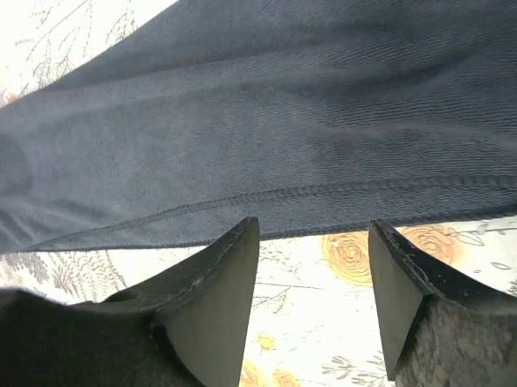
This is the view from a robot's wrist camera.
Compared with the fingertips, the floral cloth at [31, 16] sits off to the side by 21.6 cm left.
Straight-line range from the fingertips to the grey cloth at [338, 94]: 6.9 cm.
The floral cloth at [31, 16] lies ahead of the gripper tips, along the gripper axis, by 19.7 cm.
